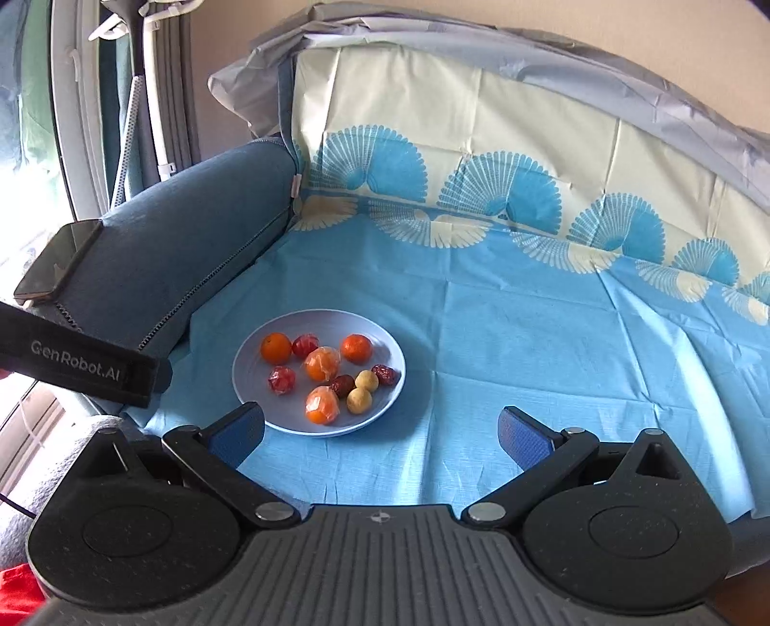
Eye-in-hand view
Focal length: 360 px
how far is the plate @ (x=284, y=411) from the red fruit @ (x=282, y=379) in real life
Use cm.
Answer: Around 3.6 cm.
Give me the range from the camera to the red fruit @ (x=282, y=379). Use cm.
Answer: Maybe 37.3 cm.
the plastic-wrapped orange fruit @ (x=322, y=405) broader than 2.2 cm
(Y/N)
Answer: Y
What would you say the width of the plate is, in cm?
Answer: About 19.3 cm across.
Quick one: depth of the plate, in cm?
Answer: Approximately 35.7 cm.
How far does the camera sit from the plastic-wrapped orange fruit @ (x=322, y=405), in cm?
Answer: About 34.2 cm.
